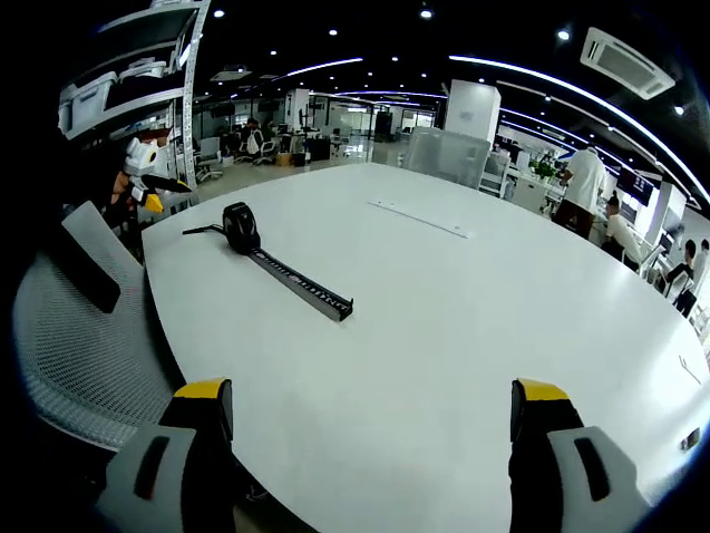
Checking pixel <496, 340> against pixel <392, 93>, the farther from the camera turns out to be pixel <392, 93>.
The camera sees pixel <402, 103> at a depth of 5.33m.
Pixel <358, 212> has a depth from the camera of 0.60m.
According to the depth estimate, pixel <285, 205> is 0.62m from the camera.
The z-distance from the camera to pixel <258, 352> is 0.24m.
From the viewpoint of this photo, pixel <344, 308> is 0.29m away.
